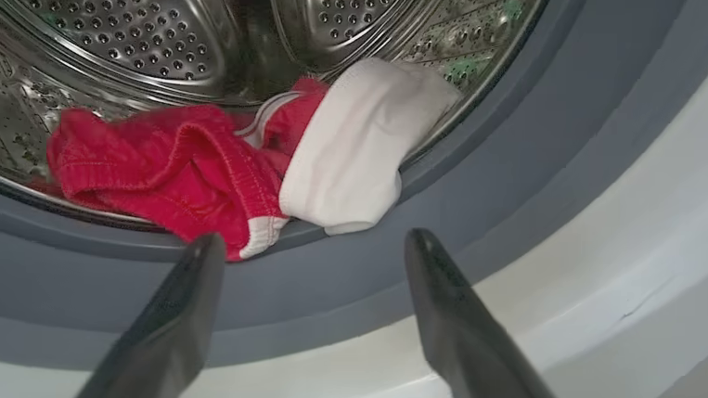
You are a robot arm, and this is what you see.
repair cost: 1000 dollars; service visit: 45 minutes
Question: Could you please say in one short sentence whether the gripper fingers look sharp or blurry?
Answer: The gripper fingers look somewhat blurry.

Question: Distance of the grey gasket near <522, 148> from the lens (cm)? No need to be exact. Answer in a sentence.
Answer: The range from the camera to the grey gasket near <522, 148> is 20 centimetres.

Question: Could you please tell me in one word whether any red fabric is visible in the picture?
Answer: Yes

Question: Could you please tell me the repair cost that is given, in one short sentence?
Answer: The repair cost is 1000 dollars.

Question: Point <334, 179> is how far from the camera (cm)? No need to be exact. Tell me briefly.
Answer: Point <334, 179> sits 21 centimetres from the camera.

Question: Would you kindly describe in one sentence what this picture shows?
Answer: Red and white fabric items lie at the opening of a front-loading machine with a perforated metal drum, while two dark gripper fingers reach in from the bottom of the view.

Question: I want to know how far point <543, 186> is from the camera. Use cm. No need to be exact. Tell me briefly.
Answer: Judging by eye, point <543, 186> is 19 centimetres from the camera.

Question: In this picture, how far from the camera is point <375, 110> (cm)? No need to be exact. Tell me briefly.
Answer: The z-distance from the camera to point <375, 110> is 22 centimetres.

